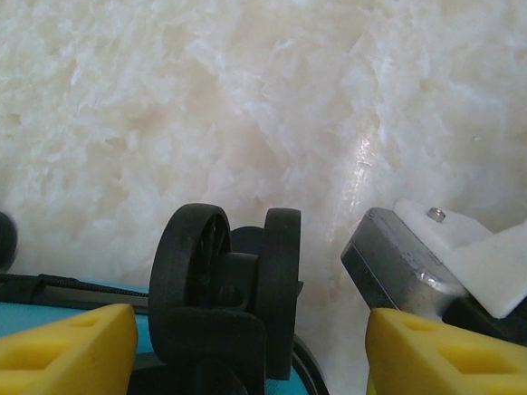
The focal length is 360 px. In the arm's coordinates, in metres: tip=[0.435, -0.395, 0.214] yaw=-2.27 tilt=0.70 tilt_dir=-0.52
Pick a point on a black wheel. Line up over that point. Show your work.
Black wheel: pixel (227, 283)
Spot straight below the gripper: (252, 324)
Offset right in the image ≈ -0.010 m
Offset up in the image ≈ 0.011 m
Image right, in the arm's axes = (cos(yaw), sin(yaw)) = (cos(-2.27), sin(-2.27)) = (-0.644, -0.765)
Image up, in the arm's axes = (-sin(yaw), cos(yaw)) = (0.765, -0.644)
Move = offset right × image right + offset up × image up = -0.010 × (-0.644, -0.765) + 0.011 × (0.765, -0.644) = (0.015, 0.001) m
New position = tip + move = (0.435, -0.395) + (0.015, 0.001) = (0.450, -0.394) m
Length of the move = √(0.015² + 0.001²) = 0.015 m
Lined up already (within 0.02 m)? 0.015 < 0.02, so yes
